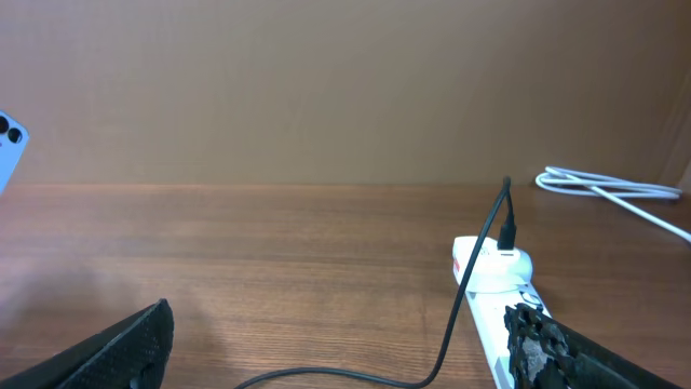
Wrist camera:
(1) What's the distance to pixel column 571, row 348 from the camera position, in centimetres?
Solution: 7.0 cm
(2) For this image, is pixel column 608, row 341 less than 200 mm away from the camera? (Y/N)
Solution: N
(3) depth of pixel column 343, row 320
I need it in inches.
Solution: 13.6 in
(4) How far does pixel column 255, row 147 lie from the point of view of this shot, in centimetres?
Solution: 63.0 cm
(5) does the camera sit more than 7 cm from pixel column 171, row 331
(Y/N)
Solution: Y
